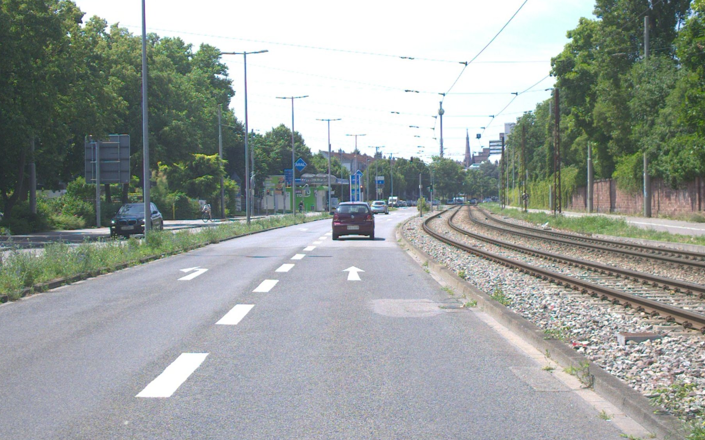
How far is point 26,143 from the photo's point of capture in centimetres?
6259

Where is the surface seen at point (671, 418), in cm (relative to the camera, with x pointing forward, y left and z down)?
(873, -208, 129)

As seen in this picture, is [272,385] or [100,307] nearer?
[272,385]

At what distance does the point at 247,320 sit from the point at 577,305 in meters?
4.33

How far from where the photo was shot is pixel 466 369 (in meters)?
12.2

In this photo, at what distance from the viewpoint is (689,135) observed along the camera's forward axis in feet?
196

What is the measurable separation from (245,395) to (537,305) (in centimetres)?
841

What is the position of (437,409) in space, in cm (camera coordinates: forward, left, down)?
(993, -63, 139)

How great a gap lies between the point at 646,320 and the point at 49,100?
50416mm

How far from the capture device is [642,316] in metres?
15.7

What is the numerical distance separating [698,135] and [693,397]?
5346cm

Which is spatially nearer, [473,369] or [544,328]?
[473,369]

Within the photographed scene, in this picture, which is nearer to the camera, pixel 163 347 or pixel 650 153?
pixel 163 347

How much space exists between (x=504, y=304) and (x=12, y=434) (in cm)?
1010

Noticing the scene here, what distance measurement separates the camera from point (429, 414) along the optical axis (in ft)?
31.6

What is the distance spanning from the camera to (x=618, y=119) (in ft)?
237

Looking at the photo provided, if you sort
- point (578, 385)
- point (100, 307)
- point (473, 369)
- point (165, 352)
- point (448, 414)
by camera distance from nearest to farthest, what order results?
point (448, 414)
point (578, 385)
point (473, 369)
point (165, 352)
point (100, 307)

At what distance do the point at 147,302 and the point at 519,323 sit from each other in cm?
679

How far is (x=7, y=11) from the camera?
59261 mm

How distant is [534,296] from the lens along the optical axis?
19553 mm

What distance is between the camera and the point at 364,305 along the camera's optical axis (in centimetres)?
1955

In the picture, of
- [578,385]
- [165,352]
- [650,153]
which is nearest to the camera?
[578,385]

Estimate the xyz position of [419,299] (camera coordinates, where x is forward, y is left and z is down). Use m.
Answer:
(20.84, -1.04, 1.22)
